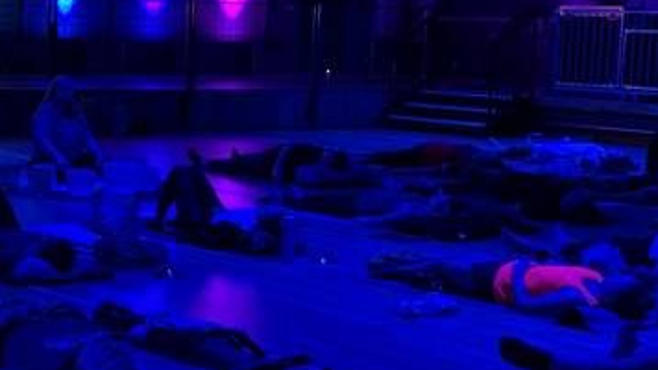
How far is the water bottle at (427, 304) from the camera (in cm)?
669.9
